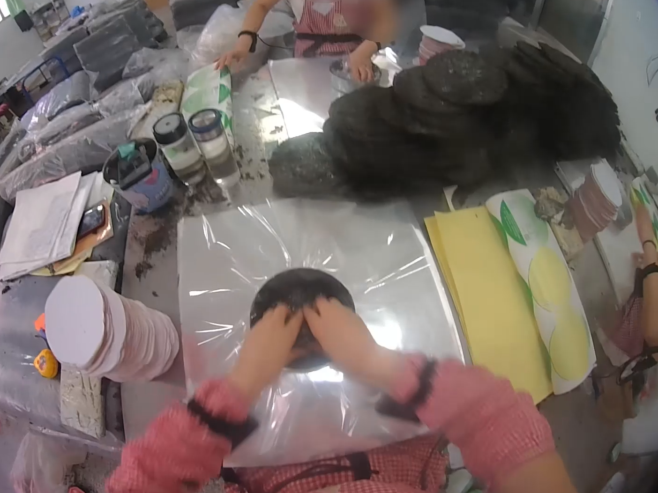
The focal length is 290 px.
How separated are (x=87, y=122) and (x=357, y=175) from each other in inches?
38.32

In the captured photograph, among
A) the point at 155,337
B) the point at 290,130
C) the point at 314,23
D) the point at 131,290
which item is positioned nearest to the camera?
the point at 155,337

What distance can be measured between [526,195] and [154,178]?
90.2cm

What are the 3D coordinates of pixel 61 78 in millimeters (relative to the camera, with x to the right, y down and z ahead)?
(-2176, -1425, 1276)

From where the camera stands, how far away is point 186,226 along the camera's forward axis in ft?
1.823

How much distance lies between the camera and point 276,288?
0.482 m

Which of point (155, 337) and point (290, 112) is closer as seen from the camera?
point (155, 337)

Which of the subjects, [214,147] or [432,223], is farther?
[432,223]

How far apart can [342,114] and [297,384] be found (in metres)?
0.553

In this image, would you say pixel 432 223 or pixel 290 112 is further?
pixel 290 112

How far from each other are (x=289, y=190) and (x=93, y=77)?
228.8 cm

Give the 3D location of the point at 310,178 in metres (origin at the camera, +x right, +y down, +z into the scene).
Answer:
(-0.038, -0.145, 0.599)

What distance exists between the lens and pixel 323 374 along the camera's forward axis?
16.30 inches

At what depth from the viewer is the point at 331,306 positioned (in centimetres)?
43.3

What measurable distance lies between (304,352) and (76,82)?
2.325 metres

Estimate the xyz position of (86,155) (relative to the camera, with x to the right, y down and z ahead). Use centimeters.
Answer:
(-73.1, -28.1, 61.2)

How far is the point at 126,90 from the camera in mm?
662

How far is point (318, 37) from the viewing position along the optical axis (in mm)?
914

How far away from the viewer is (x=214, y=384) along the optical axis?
1.047 ft

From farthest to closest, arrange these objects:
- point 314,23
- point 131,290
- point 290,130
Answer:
point 314,23 → point 290,130 → point 131,290

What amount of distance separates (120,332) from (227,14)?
6.425 ft

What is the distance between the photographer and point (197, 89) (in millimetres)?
780

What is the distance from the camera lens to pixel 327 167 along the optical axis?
1.987 feet
